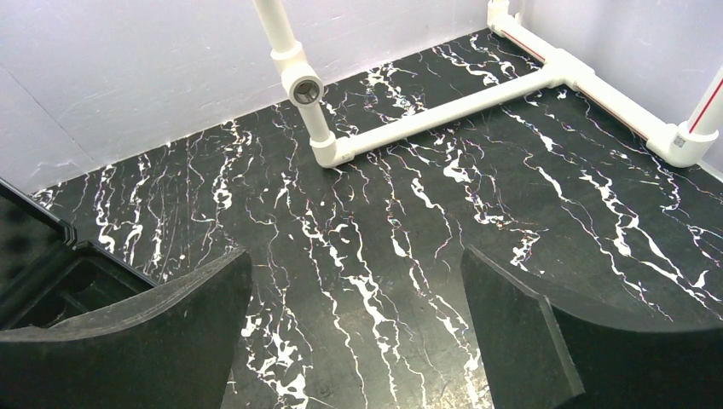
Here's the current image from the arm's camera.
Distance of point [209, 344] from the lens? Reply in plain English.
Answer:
Close to 10.7 centimeters.
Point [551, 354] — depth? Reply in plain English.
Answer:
Maybe 8.0 centimeters.
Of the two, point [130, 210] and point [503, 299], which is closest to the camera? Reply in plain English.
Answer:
point [503, 299]
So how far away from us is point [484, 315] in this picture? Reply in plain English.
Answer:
About 12.2 centimeters from the camera.
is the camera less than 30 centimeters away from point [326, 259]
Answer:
no
